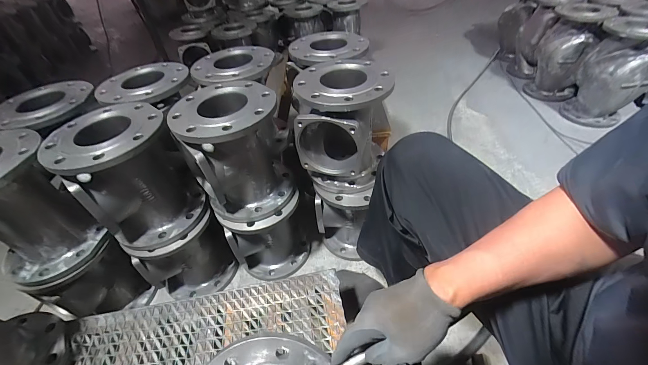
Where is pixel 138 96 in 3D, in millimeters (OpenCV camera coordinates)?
(-420, -194, 663)

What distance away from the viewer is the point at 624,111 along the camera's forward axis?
1.224 meters

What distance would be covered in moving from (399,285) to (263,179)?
0.418m

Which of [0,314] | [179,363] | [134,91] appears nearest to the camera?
[179,363]

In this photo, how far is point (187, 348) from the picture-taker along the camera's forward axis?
554 millimetres

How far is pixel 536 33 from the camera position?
143.1cm

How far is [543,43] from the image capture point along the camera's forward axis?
4.414 feet

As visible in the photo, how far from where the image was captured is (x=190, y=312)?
0.600 meters

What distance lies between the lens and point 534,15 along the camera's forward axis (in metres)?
1.447

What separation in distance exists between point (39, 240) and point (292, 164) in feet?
2.321

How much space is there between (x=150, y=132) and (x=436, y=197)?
1.717 feet

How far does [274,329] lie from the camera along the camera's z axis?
566 millimetres

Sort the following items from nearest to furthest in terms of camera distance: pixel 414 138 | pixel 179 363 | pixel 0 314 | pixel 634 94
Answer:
1. pixel 414 138
2. pixel 179 363
3. pixel 0 314
4. pixel 634 94

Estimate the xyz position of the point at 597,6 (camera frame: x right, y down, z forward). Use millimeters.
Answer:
(1168, -749, 1246)

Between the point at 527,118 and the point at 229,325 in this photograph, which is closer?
the point at 229,325

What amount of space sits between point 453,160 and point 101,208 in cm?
64.0

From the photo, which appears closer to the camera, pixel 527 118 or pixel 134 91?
pixel 134 91

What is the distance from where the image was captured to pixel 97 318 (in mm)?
607

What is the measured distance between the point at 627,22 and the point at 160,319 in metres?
1.706

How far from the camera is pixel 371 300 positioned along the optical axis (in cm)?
35.5

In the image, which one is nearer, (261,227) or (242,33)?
(261,227)

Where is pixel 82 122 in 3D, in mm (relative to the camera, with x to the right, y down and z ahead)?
(-481, -119, 582)

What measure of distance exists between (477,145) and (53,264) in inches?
55.60
